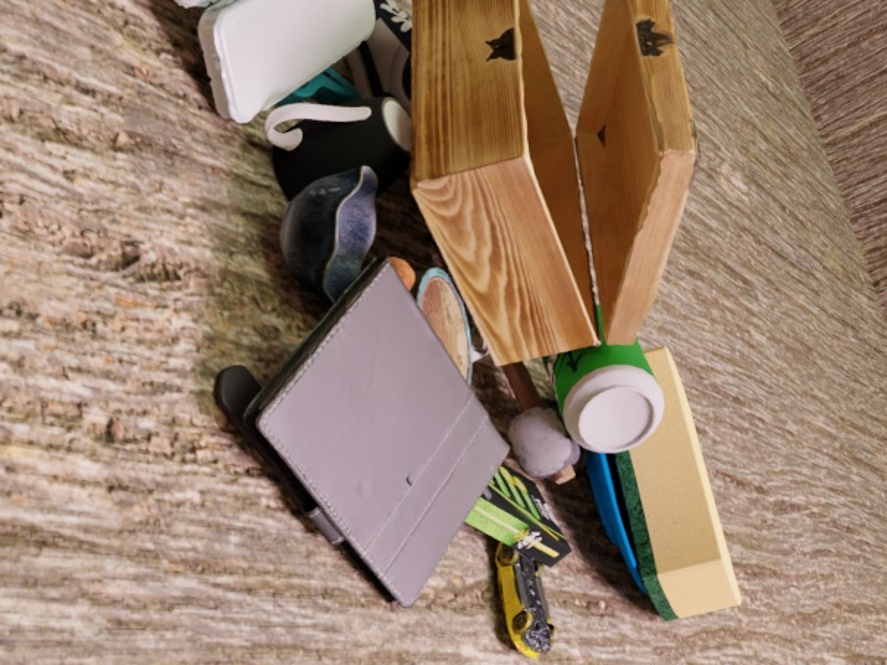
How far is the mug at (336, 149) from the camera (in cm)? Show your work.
Endpoints: (271, 155), (411, 128)
Real size: about 11.4 cm
Apparent size = sqrt((411 - 271)^2 + (155 - 128)^2) = 143 px
Focal length: about 1350 px
Depth = focal length * real size / apparent size = 1350 * 11.4 / 143 = 107.6 cm
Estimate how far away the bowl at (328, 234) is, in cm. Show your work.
Endpoints: (369, 166), (317, 294)
Real size: about 10.6 cm
Apparent size = sqrt((369 - 317)^2 + (294 - 166)^2) = 138 px
Depth = focal length * real size / apparent size = 1350 * 10.6 / 138 = 103.7 cm
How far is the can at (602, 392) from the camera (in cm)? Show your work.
Endpoints: (556, 399), (664, 399)
Real size: about 9.6 cm
Apparent size = 664 - 556 = 108 px
Depth = focal length * real size / apparent size = 1350 * 9.6 / 108 = 120.0 cm
